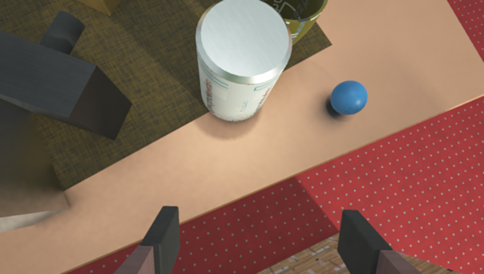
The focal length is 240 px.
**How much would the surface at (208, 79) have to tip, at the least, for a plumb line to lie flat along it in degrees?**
0°.

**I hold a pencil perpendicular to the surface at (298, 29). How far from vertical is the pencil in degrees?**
88°.

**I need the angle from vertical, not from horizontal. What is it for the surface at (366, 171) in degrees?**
90°.

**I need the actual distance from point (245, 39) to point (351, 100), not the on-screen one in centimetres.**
14.8 cm.

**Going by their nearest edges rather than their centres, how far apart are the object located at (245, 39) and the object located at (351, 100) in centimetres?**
7.7 cm.

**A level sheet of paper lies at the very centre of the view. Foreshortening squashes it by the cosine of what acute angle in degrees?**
14°.

